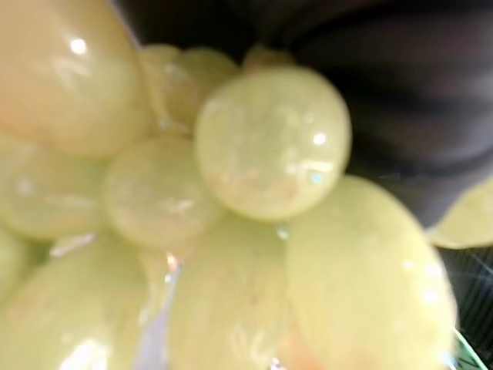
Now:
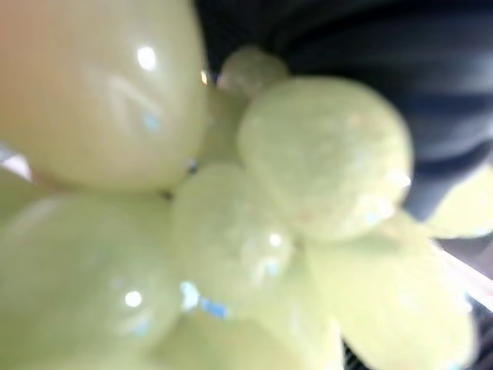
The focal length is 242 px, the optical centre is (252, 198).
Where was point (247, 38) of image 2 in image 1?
on the gripper
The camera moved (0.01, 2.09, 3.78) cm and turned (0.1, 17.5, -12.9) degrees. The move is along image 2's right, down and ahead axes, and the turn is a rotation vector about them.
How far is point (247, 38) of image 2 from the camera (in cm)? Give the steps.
Match in image 1: it moves with the camera, so can't triangulate
Depth ≈ 6.0 cm
